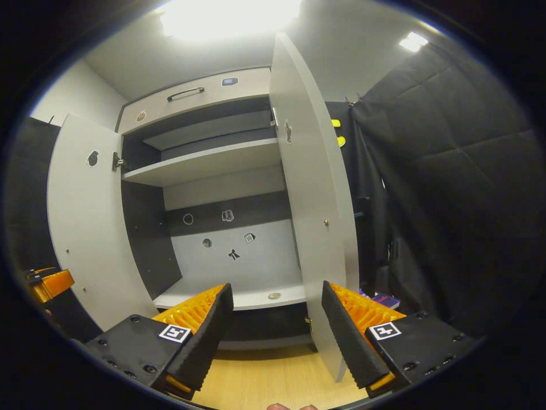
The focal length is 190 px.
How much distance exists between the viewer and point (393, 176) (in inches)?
32.28

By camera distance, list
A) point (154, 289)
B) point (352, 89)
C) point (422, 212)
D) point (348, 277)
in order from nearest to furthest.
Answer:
point (348, 277), point (154, 289), point (422, 212), point (352, 89)

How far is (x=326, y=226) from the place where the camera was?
0.640 feet

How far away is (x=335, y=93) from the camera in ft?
3.560

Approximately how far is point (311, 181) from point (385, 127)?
914 millimetres

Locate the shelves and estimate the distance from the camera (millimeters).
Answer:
(207,162), 439 millimeters

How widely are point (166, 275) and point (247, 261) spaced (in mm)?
319

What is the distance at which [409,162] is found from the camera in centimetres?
67.5

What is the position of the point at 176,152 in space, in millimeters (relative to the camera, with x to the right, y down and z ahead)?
(-376, -230, 612)

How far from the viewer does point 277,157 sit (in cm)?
51.0

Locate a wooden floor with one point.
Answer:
[276, 382]

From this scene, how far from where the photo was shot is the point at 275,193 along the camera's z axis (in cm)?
64.5

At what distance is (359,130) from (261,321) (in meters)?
1.311

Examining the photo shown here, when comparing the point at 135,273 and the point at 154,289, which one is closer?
the point at 135,273

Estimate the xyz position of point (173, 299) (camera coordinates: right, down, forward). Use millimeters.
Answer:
(-323, 343, 452)

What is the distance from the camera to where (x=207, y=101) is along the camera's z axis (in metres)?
0.390

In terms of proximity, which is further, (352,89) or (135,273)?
(352,89)

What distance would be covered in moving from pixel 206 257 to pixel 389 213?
0.982 metres

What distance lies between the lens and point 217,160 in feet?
1.443
